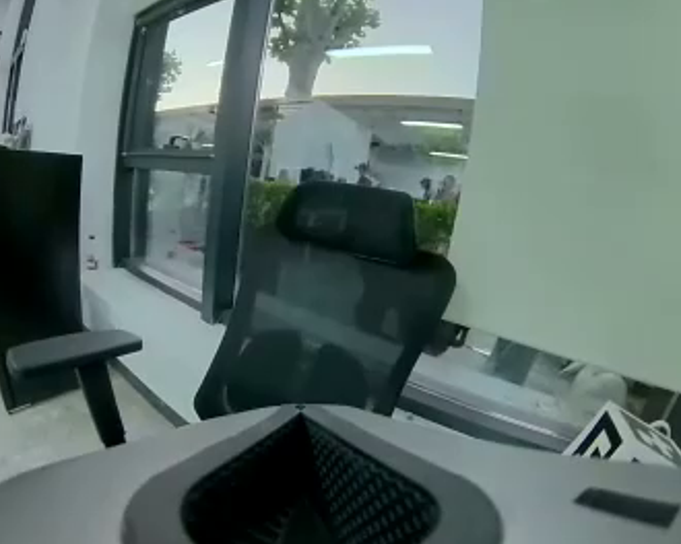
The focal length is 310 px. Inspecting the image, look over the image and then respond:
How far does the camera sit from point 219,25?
1.074m

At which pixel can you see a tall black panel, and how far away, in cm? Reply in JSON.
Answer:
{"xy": [29, 270], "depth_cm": 82.1}

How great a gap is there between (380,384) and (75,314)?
1.262 meters

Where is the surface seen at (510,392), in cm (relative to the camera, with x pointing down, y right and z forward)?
(39.3, 56.0, 94.8)

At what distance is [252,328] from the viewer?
74.8 cm

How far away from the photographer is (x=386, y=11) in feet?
2.472

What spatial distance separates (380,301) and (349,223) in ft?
0.645

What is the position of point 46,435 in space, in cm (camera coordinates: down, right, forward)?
(68.7, -113.7, 83.8)

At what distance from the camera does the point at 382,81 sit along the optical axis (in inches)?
32.27

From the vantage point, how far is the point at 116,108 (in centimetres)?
135.0

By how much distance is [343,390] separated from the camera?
0.658 m

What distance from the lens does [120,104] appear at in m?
1.364

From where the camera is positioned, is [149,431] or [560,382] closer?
[560,382]

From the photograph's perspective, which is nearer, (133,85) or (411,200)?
(411,200)

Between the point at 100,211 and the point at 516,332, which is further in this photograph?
the point at 100,211

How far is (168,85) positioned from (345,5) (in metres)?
1.036

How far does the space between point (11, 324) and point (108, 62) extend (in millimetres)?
1449

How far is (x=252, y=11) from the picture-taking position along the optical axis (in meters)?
0.948
